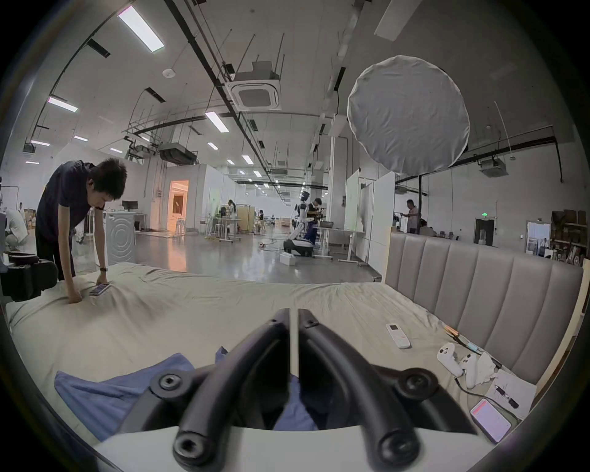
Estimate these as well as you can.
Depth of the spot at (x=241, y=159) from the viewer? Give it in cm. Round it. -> Around 707 cm
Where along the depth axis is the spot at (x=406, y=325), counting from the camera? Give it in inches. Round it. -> Around 21 in
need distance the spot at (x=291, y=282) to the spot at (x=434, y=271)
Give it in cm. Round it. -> Around 194 cm
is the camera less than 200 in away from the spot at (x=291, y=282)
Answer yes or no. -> Yes
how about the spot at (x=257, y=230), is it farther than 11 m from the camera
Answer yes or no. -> No
